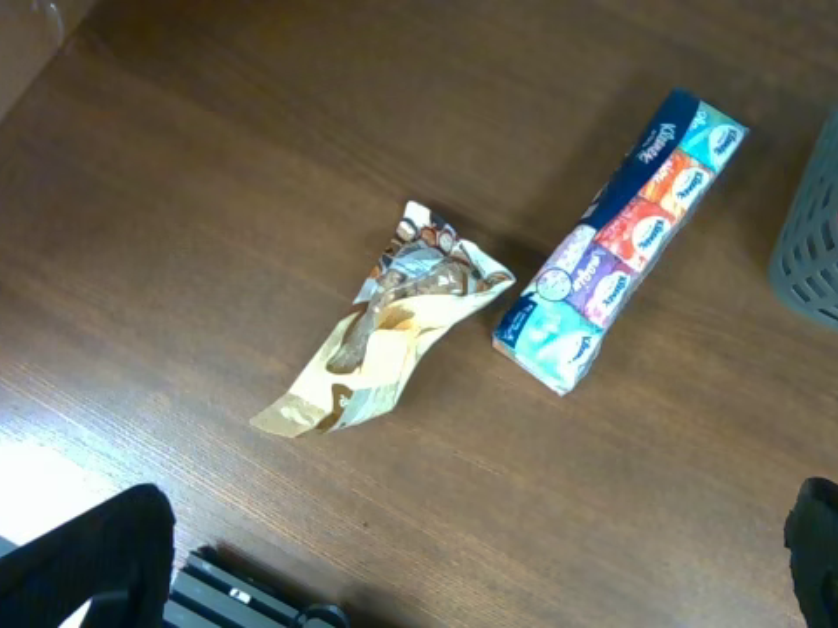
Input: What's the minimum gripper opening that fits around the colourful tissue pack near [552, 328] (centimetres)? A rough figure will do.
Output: 7 centimeters.
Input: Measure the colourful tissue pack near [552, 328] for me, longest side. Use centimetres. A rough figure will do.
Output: 26 centimeters.
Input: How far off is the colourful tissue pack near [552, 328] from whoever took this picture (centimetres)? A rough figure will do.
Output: 42 centimeters.
